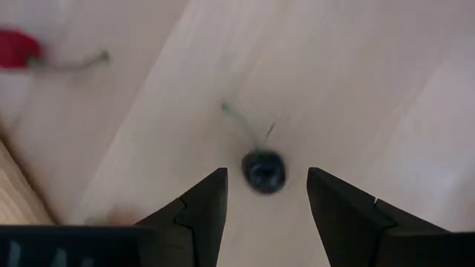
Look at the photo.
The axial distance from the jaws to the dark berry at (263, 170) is 0.019m.
